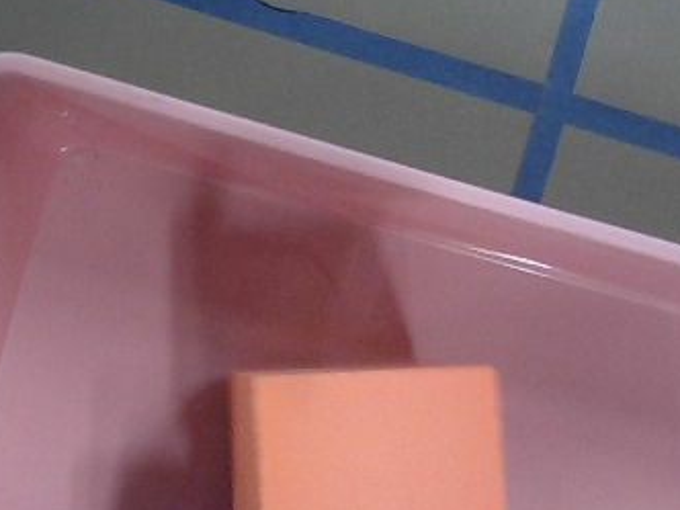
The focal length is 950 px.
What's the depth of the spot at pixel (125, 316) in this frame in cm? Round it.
30
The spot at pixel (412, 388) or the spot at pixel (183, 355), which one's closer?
spot at pixel (412, 388)
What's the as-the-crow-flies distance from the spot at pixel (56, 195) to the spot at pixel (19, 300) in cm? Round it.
4
